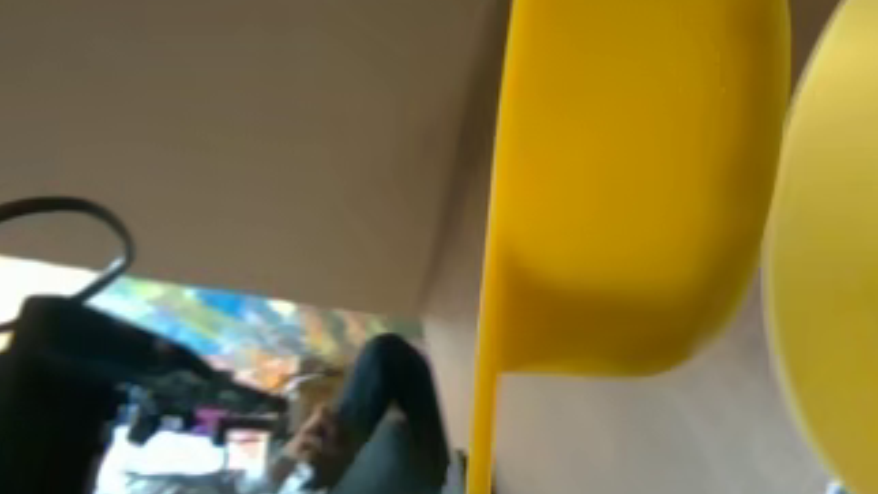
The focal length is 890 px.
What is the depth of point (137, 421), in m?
0.306
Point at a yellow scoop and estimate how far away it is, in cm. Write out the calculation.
Pixel: (644, 72)
Opposite edges: (492, 187), (765, 221)
Size in the image = sqrt((765 - 492)^2 + (221 - 187)^2) = 275 px
True size: about 3.2 cm
Distance from the camera = focal length * true size / size in the image = 890 * 3.2 / 275 = 10.4 cm
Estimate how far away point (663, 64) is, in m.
0.099
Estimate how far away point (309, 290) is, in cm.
103.4
